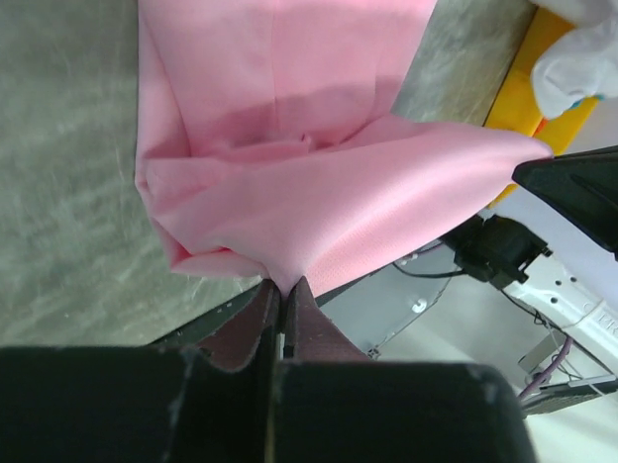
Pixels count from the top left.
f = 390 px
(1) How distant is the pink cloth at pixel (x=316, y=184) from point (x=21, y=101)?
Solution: Approximately 0.129 m.
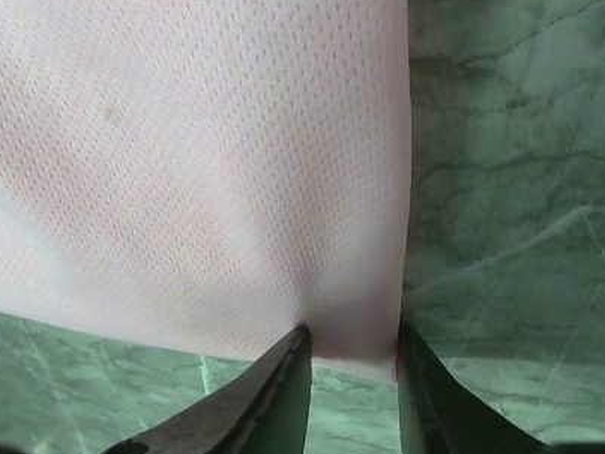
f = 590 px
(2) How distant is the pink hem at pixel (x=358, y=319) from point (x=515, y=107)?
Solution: Approximately 0.065 m.
